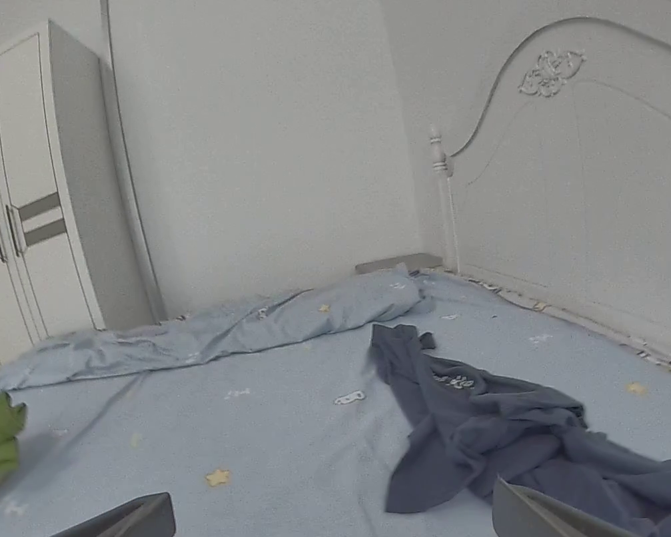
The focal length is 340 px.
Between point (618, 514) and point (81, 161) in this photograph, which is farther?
point (81, 161)

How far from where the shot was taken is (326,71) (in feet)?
5.958

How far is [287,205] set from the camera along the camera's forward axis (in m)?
1.874

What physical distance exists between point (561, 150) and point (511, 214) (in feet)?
0.896

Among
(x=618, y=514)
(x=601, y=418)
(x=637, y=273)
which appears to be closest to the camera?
(x=618, y=514)

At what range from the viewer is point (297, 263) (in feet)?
6.280

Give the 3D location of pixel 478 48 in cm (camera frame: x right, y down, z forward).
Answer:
(42.7, -67.7, 93.9)

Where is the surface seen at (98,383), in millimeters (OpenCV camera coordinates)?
(-638, 288, 771)

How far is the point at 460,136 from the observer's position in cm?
115.8

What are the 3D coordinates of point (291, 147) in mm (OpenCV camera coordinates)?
(-232, -656, 1846)

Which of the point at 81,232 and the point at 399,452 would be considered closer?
the point at 399,452

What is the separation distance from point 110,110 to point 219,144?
26.81 inches

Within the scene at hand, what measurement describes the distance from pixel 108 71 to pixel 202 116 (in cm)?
65.5

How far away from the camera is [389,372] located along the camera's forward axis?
1.913ft

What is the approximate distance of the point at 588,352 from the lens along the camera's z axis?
1.740 feet

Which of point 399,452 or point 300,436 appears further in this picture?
point 300,436

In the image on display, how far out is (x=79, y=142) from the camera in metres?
1.385

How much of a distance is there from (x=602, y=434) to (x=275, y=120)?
1913mm

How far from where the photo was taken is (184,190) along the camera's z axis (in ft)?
5.937

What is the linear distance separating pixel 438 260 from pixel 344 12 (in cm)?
148.3

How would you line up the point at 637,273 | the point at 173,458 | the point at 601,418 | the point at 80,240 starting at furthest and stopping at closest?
1. the point at 80,240
2. the point at 637,273
3. the point at 173,458
4. the point at 601,418

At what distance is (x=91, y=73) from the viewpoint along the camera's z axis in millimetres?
1535

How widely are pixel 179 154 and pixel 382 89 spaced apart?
116.3cm
